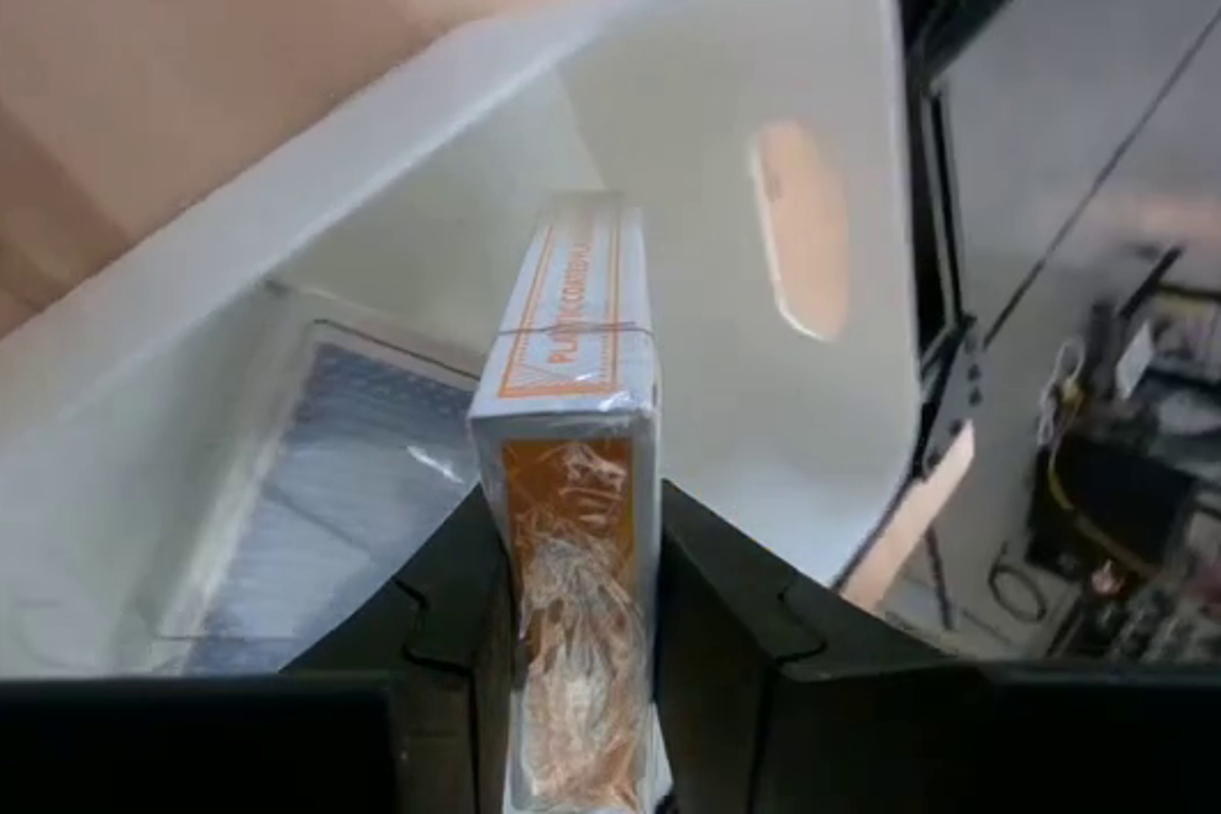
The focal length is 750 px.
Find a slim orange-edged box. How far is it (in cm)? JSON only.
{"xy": [566, 408], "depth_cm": 7.5}
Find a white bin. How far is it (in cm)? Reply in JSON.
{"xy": [3, 541], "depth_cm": 13.8}
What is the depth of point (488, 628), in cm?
6.9
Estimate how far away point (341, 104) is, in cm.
15.6
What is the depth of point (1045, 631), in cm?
437.6
